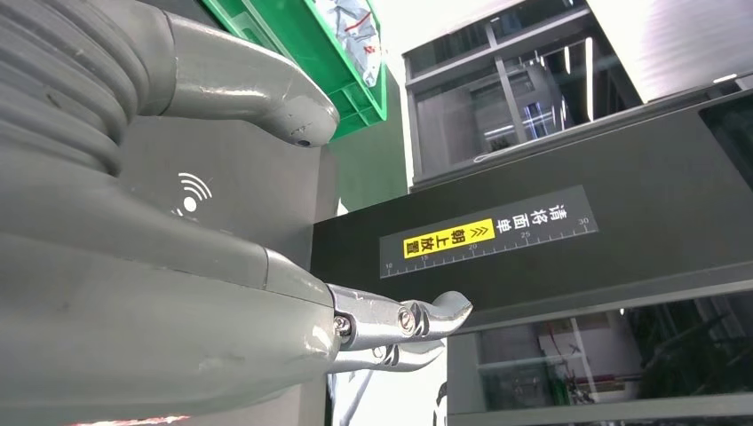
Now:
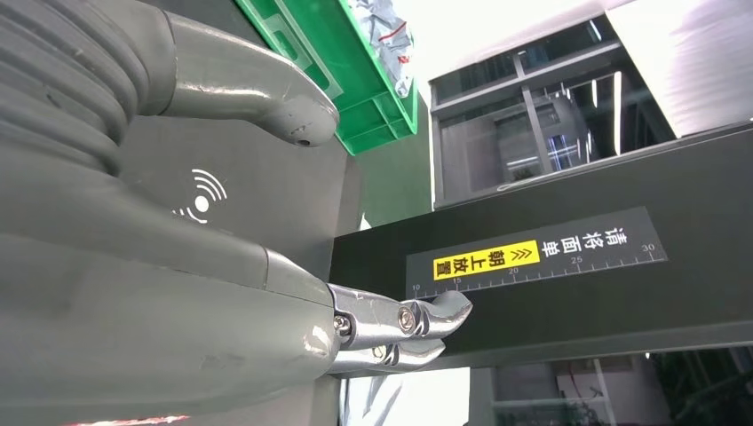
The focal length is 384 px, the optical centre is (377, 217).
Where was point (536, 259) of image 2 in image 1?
[492, 235]
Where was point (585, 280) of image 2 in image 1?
[532, 251]
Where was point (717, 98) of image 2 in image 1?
[681, 62]
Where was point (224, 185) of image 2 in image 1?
[208, 184]
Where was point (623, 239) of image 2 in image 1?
[564, 214]
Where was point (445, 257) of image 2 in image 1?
[413, 237]
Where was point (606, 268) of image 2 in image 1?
[549, 240]
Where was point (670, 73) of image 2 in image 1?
[642, 37]
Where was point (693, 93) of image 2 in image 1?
[661, 58]
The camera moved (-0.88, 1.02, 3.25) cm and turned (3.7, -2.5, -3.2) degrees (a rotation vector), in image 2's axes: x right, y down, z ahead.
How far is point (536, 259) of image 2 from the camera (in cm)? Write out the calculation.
Same point in image 1: (492, 235)
Lens distortion: small
Without the rotation = (492, 235) rotated by (-3.7, 2.5, 3.2) degrees = (509, 267)
Shift in x = 509 − 536 = -27 px
Pixels from centre = 509 − 377 = 132 px
Depth = (focal length × move right − pixels from centre × move ahead) / shift = (384 × (-0.88) − 132 × 3.25) / (-27) = (-337.92 − 429) / (-27) = -766.92 / (-27) = 28.4 cm
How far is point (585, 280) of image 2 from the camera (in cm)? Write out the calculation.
Same point in image 1: (532, 251)
Lens distortion: small
Without the rotation = (532, 251) rotated by (-3.7, 2.5, 3.2) degrees = (550, 286)
Shift in x = 550 − 585 = -35 px
Pixels from centre = 550 − 377 = 173 px
Depth = (focal length × move right − pixels from centre × move ahead) / shift = (384 × (-0.88) − 173 × 3.25) / (-35) = (-337.92 − 562.25) / (-35) = -900.17 / (-35) = 25.7 cm
